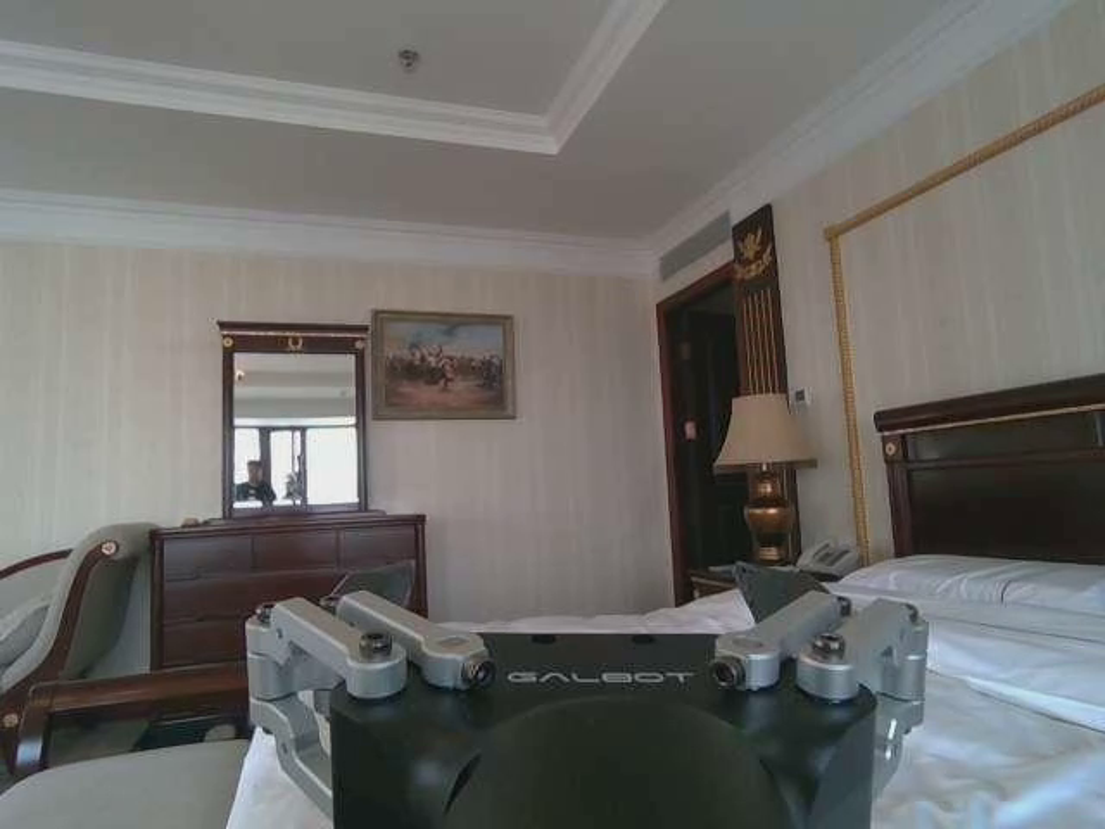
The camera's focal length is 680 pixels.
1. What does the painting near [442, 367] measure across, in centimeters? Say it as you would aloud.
Seventy-eight centimetres
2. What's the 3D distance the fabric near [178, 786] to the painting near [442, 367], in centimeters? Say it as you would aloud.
Two hundred seventy centimetres
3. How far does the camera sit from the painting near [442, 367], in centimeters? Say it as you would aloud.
Three hundred seventy-four centimetres
